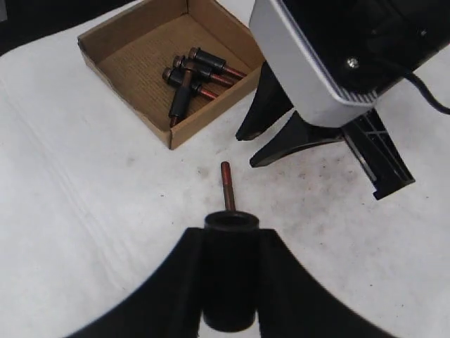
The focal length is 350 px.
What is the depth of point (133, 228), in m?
0.324
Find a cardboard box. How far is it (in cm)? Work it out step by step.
Position in the image: (129, 49)
Opposite edges: (121, 97), (230, 14)
Size in pixels = √((230 − 121)² + (97 − 14)²) = 137 px
Actual size ≈ 16.1 cm
Distance = focal length × actual size / size in pixels = 350 × 16.1 / 137 = 41.1 cm
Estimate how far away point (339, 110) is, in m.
0.159
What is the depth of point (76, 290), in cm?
29.5
